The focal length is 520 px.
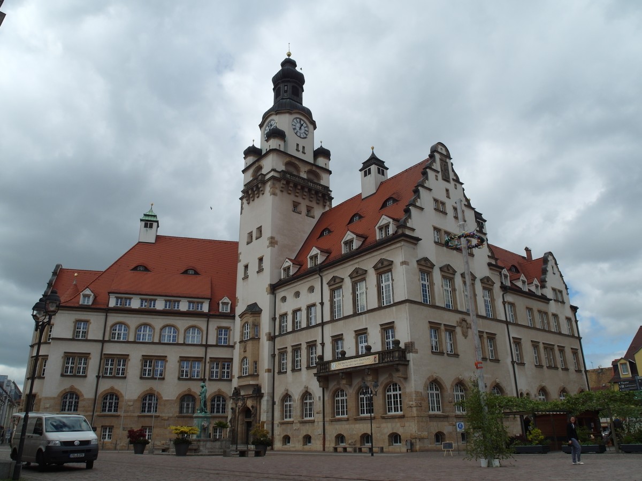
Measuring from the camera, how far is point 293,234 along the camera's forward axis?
47.2 meters

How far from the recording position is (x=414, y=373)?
3064 centimetres

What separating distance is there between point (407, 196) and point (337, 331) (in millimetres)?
10931

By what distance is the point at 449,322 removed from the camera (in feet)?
112

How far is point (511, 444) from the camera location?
2530cm

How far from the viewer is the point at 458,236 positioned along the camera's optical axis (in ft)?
77.7

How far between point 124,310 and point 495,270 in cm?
3239

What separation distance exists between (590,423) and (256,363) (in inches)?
973

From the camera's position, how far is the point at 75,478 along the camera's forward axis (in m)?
15.0

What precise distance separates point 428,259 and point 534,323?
48.8 feet

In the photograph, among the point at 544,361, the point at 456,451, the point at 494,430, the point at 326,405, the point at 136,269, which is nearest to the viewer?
the point at 494,430

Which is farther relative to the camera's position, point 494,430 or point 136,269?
point 136,269

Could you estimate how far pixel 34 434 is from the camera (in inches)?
728

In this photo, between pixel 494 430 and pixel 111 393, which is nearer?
pixel 494 430

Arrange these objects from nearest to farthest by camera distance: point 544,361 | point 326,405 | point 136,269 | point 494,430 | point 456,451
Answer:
point 494,430
point 456,451
point 326,405
point 544,361
point 136,269

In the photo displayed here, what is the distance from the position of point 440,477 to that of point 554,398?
31.7m

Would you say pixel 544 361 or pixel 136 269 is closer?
pixel 544 361

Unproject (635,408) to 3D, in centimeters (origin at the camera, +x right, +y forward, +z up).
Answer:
(1393, 2297, -742)

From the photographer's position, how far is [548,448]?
2539 cm

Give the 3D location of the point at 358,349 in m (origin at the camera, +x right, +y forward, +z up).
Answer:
(2.48, 34.62, -7.26)

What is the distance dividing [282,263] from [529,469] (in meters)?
31.3

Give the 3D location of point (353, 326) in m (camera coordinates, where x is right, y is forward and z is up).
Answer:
(2.23, 35.22, -5.86)

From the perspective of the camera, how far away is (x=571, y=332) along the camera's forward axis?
4781cm
